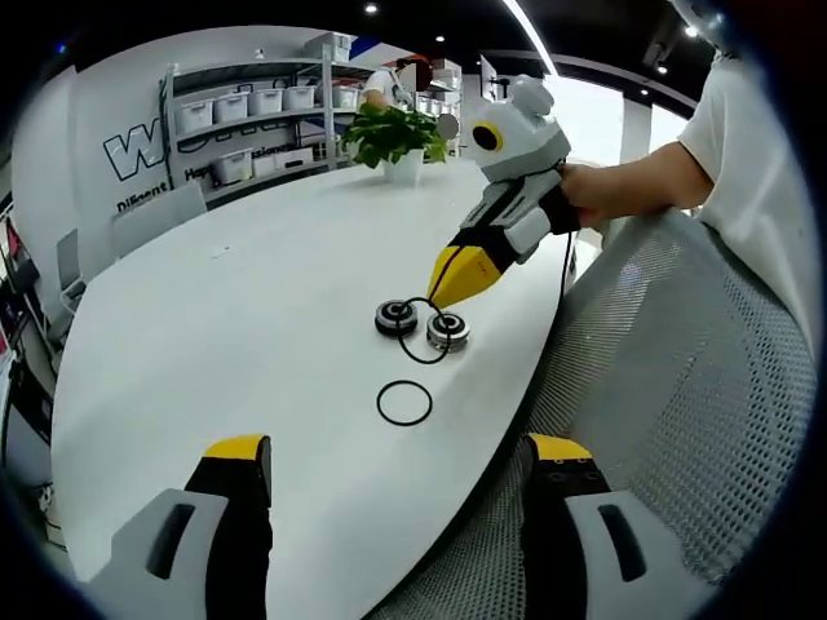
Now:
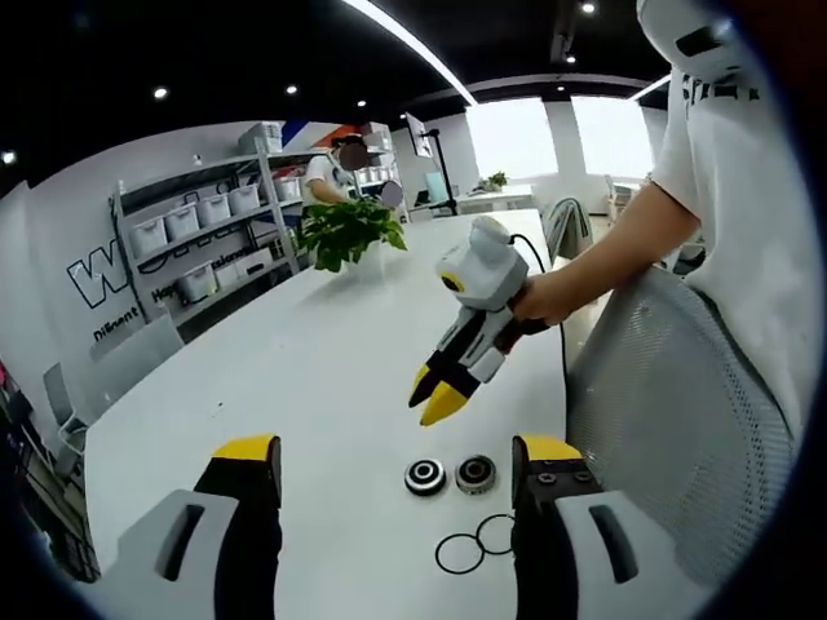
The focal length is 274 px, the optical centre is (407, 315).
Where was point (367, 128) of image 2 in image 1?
[439, 63]
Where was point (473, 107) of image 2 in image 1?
[552, 77]
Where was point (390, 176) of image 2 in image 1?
[451, 113]
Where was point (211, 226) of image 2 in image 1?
[259, 116]
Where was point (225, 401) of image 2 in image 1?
[232, 247]
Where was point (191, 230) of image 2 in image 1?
[239, 116]
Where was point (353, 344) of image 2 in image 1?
[369, 220]
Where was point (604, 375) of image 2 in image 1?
[600, 292]
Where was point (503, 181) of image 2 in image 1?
hidden
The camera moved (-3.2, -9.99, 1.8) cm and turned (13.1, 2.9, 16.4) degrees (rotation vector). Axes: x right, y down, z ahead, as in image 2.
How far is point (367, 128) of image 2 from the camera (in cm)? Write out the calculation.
In image 1: (439, 63)
Lens distortion: too large to triangulate
Depth ≈ 380.0 cm
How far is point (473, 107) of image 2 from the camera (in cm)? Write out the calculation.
In image 1: (552, 77)
Lens distortion: too large to triangulate
Depth ≈ 427.7 cm
